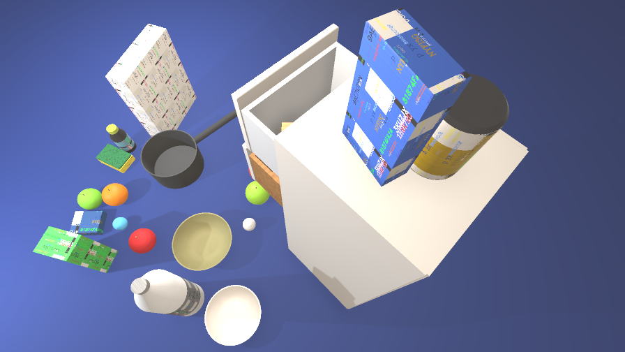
What distance separates the box at 75,249 from the camera in centimeters?
78.6cm.
From this vantage point, how far off is the bottle at 121,138 in centimeters?
102.5cm.
Is it the bowl at 201,241 or the can at 463,130 that's farther from the camera?
The bowl.
Give me the range from the camera to pixel 58,245. Measure in centimeters.
78.0cm.
Along the viewing direction, how far away is pixel 532,340 in centimeters?
89.1cm.
Work out whether pixel 158,137 or pixel 471,330 is the more distant one.
Pixel 158,137.
